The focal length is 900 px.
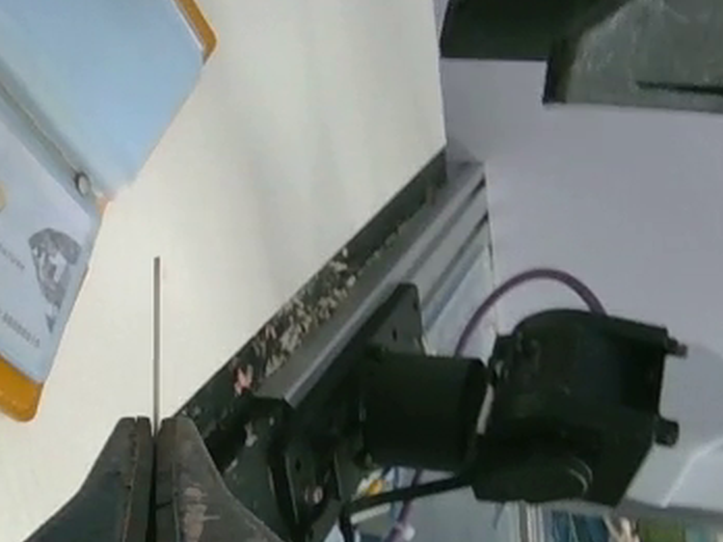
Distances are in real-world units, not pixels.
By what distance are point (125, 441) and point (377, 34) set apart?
445 millimetres

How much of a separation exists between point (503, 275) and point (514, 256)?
19mm

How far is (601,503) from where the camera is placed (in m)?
0.439

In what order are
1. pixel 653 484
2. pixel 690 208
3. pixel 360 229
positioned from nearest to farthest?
pixel 653 484
pixel 360 229
pixel 690 208

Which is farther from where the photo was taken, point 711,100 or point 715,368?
point 715,368

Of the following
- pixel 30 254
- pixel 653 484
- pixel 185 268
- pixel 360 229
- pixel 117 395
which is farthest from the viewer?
pixel 360 229

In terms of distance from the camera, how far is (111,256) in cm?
30.2

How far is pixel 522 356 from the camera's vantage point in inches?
17.95

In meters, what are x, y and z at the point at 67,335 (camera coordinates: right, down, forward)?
(-0.095, 0.021, 0.280)

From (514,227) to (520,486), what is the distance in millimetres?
368

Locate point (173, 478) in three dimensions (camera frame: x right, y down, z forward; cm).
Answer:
(-2.3, 2.5, 10.6)

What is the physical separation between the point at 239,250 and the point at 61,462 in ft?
0.461

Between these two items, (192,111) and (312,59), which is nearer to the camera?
(192,111)

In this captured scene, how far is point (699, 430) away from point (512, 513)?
47.4cm

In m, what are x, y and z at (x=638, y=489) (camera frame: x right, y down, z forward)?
(0.121, 0.098, 0.431)

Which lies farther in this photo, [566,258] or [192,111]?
[566,258]

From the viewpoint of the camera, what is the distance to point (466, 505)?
72.7 centimetres

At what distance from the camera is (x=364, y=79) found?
52.3 cm

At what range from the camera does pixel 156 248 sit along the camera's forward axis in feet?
1.079

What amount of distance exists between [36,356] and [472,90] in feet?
1.778

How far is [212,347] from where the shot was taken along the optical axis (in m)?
0.368

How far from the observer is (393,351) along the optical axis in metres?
0.503

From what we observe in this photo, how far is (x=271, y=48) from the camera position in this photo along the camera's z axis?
41.2 centimetres
